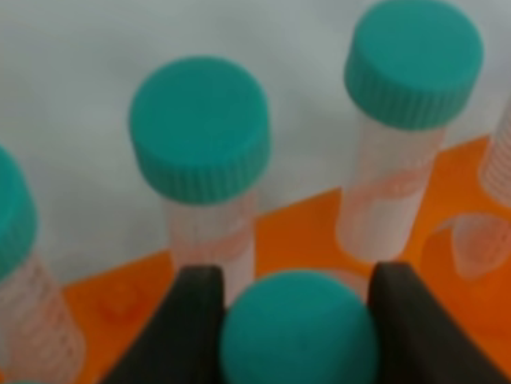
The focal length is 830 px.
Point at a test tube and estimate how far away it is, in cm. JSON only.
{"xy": [297, 355], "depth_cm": 10.2}
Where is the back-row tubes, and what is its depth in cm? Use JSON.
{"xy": [200, 135], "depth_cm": 11.1}
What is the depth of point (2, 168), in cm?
10.9
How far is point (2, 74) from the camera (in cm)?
26.1
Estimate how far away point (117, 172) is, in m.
0.242
